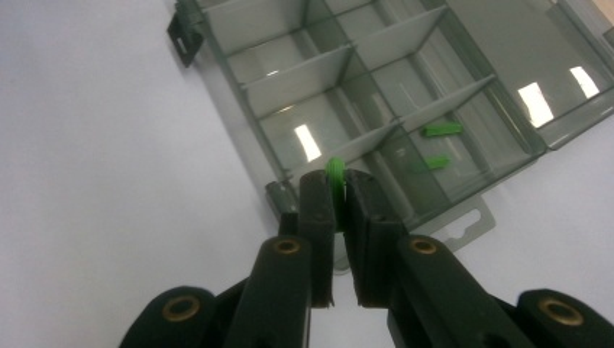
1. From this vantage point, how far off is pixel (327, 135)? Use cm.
Maybe 19.3 centimeters.
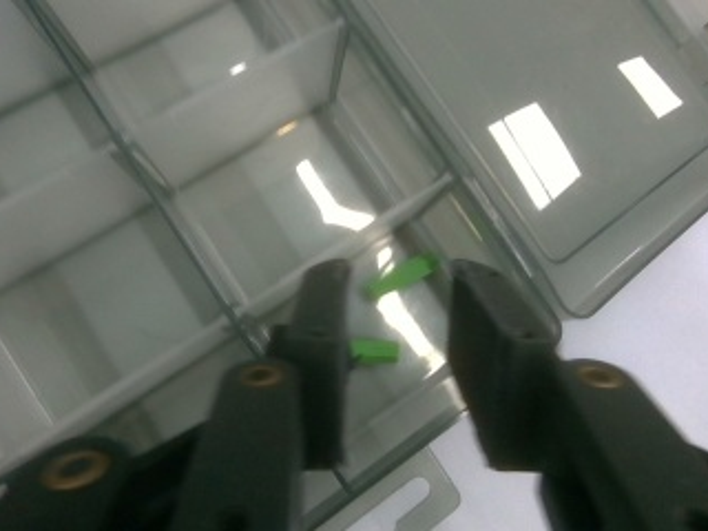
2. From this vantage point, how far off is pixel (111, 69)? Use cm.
Maybe 15.2 centimeters.
